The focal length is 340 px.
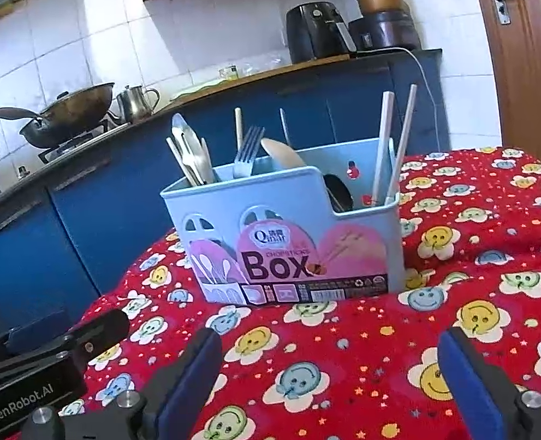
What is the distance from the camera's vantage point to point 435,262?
268 mm

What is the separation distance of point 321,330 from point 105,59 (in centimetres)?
131.5

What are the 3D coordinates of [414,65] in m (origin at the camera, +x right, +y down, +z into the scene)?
(0.594, -0.687, 1.248)

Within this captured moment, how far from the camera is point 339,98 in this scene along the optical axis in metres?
1.070

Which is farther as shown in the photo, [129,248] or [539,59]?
[539,59]

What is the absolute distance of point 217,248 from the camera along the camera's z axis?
0.883 ft

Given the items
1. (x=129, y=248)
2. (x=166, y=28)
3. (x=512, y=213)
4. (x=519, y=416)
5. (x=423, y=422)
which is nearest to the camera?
(x=519, y=416)

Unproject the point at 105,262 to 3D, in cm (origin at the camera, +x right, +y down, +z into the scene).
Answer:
(-41.6, 9.7, 76.1)

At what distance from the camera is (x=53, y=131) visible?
78.2cm

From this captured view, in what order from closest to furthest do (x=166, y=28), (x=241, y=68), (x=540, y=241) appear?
(x=540, y=241), (x=166, y=28), (x=241, y=68)

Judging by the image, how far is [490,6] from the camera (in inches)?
38.41

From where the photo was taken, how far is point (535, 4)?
2.653 feet

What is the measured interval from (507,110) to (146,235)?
1476mm

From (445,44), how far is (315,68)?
79.5 cm

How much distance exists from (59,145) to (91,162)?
0.962ft

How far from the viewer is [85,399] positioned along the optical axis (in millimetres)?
230

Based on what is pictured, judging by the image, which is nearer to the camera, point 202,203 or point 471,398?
point 471,398

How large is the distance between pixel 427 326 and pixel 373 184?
0.393 feet

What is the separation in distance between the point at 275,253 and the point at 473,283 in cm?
14.8

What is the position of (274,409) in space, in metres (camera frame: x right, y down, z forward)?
(-0.001, 0.110, 0.175)

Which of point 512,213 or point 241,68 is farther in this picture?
point 241,68

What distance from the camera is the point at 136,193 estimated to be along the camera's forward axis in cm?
78.0

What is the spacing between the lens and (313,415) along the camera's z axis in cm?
16.2
